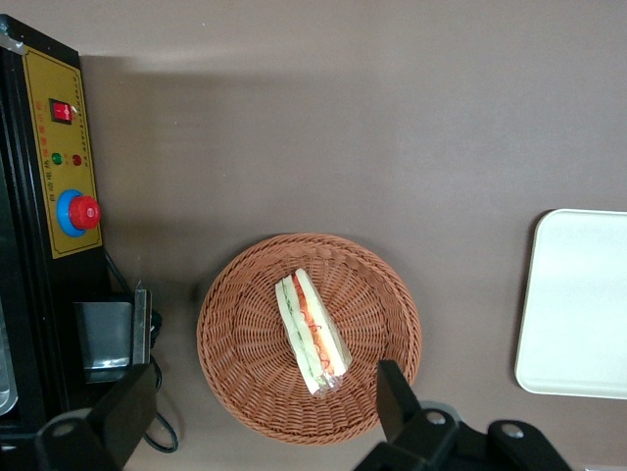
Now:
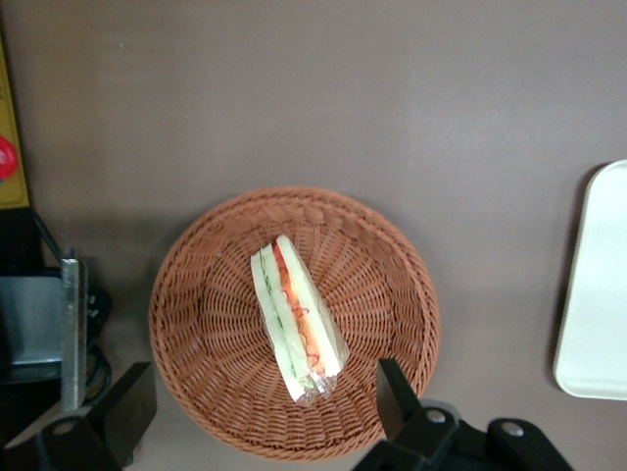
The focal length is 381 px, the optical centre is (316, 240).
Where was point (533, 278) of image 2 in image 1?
[496, 299]
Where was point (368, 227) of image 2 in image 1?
[366, 263]
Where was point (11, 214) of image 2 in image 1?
[91, 252]
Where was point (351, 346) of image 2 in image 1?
[353, 354]
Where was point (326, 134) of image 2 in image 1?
[333, 189]
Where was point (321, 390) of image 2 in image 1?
[332, 385]
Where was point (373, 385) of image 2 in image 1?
[371, 384]
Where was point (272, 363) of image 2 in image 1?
[291, 367]
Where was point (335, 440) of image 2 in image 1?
[341, 427]
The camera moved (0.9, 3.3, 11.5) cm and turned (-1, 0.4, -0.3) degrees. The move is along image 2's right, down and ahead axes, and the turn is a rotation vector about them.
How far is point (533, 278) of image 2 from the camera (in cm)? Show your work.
Same point in image 1: (496, 299)
Lens distortion: small
Corrected for the turn = (496, 299) rotated by (1, -0.4, 0.3) degrees = (492, 293)
Shift in x = 492 - 533 = -41 px
Pixels from centre = 492 - 316 = 176 px
Depth = (focal length * move right - pixels from centre * move ahead) / shift = (381 * 0.9 - 176 * 11.5) / (-41) = (342.9 - 2024) / (-41) = -1681.1 / (-41) = 41.0 cm
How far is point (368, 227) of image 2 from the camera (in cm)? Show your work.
Same point in image 1: (366, 263)
Lens distortion: small
Corrected for the turn = (366, 263) rotated by (1, -0.4, 0.3) degrees = (363, 257)
Shift in y = 257 - 227 = 30 px
Pixels from centre = 257 - 240 = 17 px
Depth = (focal length * move down - pixels from centre * move ahead) / shift = (381 * 3.3 - 17 * 11.5) / 30 = (1257.3 - 195.5) / 30 = 1061.8 / 30 = 35.4 cm
